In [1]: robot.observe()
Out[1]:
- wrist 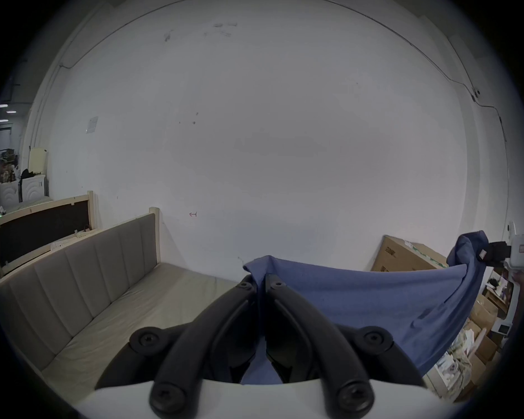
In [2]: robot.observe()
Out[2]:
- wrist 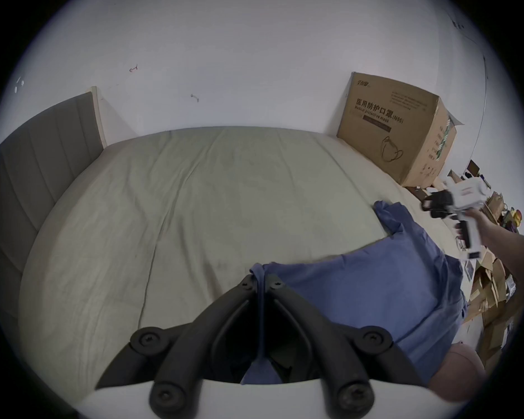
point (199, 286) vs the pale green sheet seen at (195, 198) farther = the pale green sheet seen at (195, 198)
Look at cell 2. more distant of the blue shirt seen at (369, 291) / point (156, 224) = point (156, 224)
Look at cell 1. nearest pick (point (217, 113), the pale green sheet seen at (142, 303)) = the pale green sheet seen at (142, 303)
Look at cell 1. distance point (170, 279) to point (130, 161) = 86.1 centimetres
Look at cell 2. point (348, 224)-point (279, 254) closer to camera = point (279, 254)
